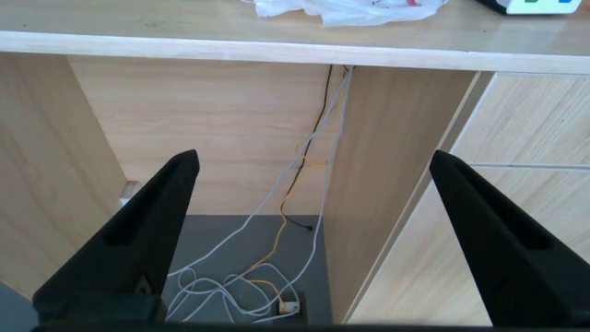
From the look of it, the spot at pixel (17, 124) is 66.1 cm from the camera.
The z-distance from the camera to the spot at pixel (134, 41) is 23.9 cm.
Comparing how far the spot at pixel (22, 210) and the spot at pixel (513, 300) are from the camera, the farther is the spot at pixel (22, 210).
The spot at pixel (153, 138) lies at roughly 99.0 cm from the camera.
Between the spot at pixel (343, 170) and the spot at pixel (419, 219), the one lying at greater depth is the spot at pixel (343, 170).
